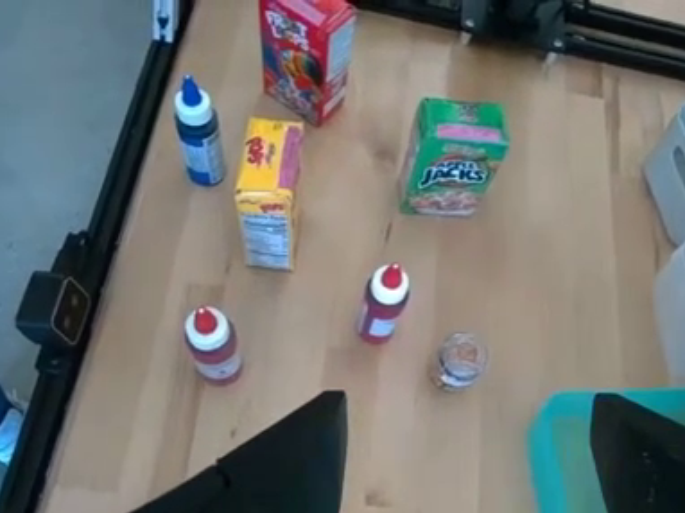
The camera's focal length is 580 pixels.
Is the yellow carton small enough across to fit a 22 mm opening? Yes or no?
=> no
What's the distance from my viewpoint to the yellow carton?
=> 421 mm
